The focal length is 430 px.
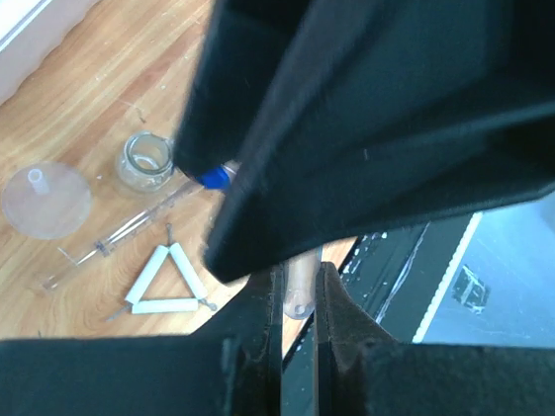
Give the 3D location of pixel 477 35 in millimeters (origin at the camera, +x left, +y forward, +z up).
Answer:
(-34, 71, 30)

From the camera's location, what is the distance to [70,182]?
366mm

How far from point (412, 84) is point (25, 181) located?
0.359 meters

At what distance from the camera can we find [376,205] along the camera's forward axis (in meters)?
0.095

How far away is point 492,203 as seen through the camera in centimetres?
9.0

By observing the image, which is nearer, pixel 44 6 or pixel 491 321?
pixel 44 6

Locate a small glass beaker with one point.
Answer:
(144, 161)

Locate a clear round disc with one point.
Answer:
(46, 199)

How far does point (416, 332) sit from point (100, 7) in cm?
46.2

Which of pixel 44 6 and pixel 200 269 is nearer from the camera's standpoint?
pixel 44 6

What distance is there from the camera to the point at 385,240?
1.578ft

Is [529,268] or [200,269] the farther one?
[529,268]

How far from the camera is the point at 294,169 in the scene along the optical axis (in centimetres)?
7.9

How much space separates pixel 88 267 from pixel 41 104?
142 millimetres

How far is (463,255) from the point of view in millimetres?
522

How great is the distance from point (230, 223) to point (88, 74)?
1.174ft

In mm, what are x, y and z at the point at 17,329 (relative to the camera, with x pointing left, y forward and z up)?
(200, 337, -94)

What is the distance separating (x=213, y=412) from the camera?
0.033 metres

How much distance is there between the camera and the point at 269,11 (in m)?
0.099
